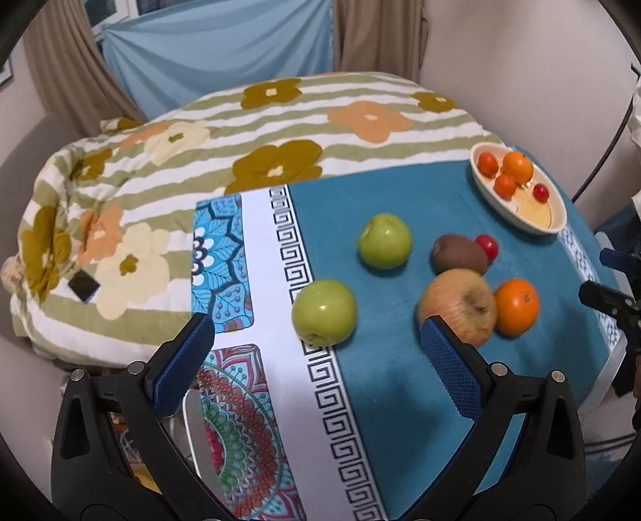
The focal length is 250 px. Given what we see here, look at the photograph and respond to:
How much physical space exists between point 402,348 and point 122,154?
1073 mm

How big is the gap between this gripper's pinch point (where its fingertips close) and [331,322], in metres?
0.05

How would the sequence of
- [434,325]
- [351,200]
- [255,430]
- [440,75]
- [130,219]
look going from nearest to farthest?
[434,325] < [255,430] < [351,200] < [130,219] < [440,75]

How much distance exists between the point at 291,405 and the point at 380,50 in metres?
1.64

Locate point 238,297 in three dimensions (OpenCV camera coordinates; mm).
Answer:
(-79, 51, 229)

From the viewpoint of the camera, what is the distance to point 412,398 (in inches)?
6.70

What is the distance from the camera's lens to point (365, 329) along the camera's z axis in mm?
210

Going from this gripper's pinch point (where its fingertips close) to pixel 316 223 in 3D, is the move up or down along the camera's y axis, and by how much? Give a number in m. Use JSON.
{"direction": "up", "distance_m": 0.059}

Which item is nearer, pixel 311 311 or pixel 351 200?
pixel 311 311

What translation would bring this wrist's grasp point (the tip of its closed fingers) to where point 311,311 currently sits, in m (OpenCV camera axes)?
(-0.005, 0.013, 0.043)

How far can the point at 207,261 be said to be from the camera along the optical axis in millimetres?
252

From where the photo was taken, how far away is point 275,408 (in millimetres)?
171

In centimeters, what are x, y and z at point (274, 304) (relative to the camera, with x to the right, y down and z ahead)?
(-4.2, 5.5, 22.5)

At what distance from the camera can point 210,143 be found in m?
0.72

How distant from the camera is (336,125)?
73.1cm

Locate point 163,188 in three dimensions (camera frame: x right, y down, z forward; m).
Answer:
(-0.467, -0.172, 0.622)

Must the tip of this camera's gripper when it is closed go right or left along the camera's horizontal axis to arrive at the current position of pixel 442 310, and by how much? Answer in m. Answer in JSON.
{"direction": "right", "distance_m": 0.091}

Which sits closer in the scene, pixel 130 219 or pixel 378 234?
pixel 378 234

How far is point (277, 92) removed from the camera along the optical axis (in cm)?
89.3

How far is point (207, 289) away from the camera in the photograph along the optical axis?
233 millimetres

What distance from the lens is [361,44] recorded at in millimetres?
1010

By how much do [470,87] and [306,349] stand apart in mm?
1322

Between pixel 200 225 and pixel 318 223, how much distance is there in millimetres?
147

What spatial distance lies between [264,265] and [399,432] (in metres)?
0.21

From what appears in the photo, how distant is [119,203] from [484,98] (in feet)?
5.07

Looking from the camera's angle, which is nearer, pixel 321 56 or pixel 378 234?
pixel 378 234

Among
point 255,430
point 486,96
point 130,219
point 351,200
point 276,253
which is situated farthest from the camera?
point 486,96
